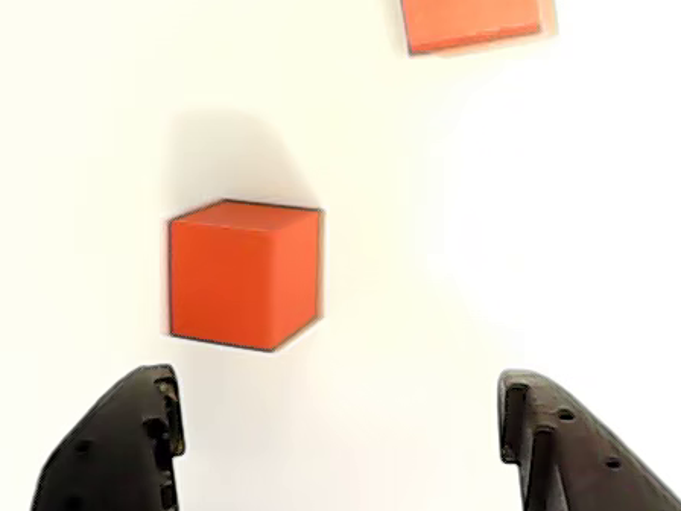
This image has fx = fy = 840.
Which sits further from the lens, the spot at x=677, y=345 or the spot at x=251, y=388?
(A) the spot at x=677, y=345
(B) the spot at x=251, y=388
B

0.4 metres — is the spot at x=262, y=137 closer than that to the camera?
(A) Yes
(B) No
A

Distance from the spot at x=304, y=26 to the spot at x=167, y=81?
(A) 0.02 metres
(B) 0.03 metres
B

From where this photo was taken, how far away is the spot at x=158, y=130?
(A) 0.16 metres
(B) 0.31 metres
A

